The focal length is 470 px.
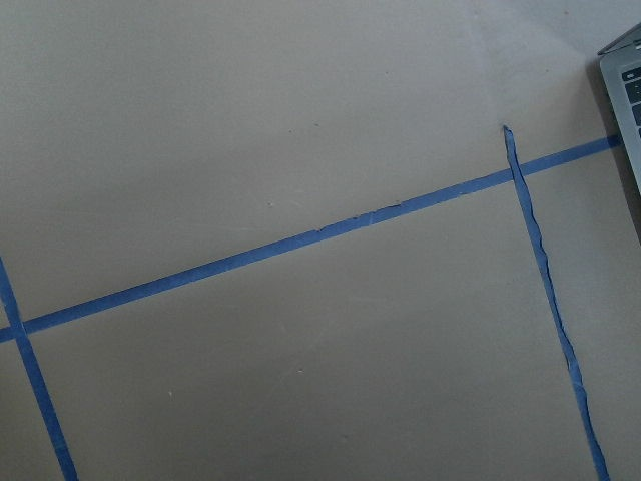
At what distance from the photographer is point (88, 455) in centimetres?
35.5

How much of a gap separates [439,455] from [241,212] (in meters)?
0.250

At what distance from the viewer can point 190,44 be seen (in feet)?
1.163

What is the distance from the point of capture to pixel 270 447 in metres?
0.366

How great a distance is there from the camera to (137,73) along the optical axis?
13.86 inches

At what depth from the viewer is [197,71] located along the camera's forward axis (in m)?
0.355

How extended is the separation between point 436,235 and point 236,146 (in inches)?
6.74

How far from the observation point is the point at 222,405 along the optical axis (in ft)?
1.188

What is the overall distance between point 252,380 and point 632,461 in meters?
0.324

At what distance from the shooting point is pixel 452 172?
0.371 m

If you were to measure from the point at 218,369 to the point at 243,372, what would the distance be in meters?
0.019

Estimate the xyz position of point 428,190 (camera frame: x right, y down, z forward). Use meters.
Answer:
(0.085, -0.042, 0.370)

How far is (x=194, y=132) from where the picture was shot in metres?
0.356

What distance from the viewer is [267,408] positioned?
0.365m

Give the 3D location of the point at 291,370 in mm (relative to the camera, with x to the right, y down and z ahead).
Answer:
(-23, 100, 366)

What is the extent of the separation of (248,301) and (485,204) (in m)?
0.203

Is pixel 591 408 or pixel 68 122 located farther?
pixel 591 408

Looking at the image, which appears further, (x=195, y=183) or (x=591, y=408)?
(x=591, y=408)

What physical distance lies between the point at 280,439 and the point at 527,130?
315mm

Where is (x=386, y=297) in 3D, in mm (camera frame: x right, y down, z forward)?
(52, 43, 370)
